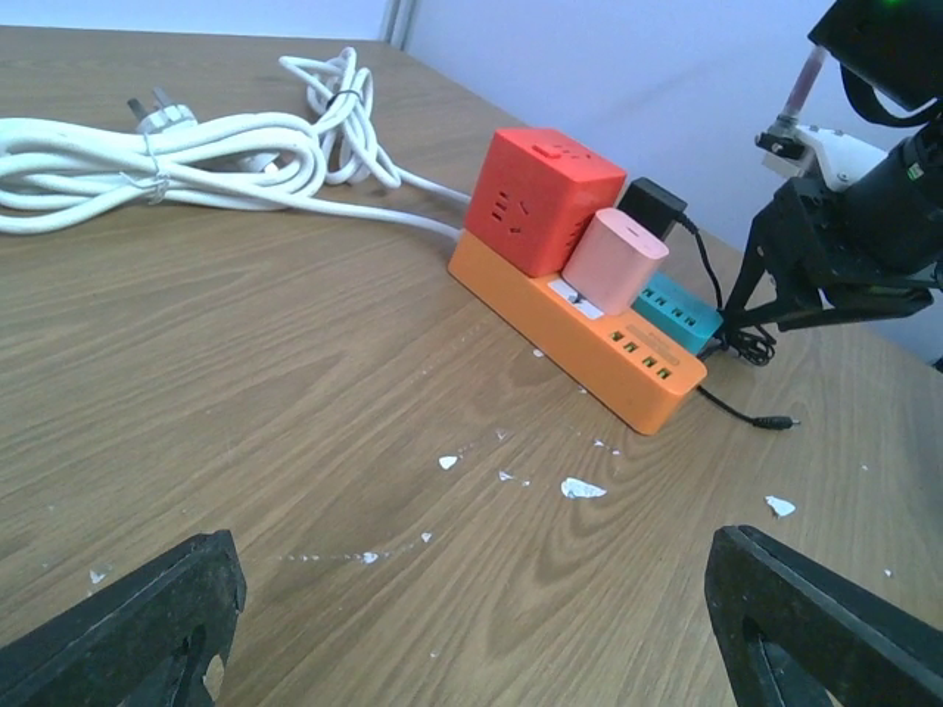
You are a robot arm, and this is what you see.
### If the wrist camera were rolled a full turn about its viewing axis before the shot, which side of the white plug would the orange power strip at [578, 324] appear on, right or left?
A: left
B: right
B: right

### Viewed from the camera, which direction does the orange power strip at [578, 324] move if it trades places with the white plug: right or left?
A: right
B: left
B: left

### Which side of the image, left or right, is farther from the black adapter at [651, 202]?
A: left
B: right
A: left

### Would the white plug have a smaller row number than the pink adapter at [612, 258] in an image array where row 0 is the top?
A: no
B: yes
B: yes

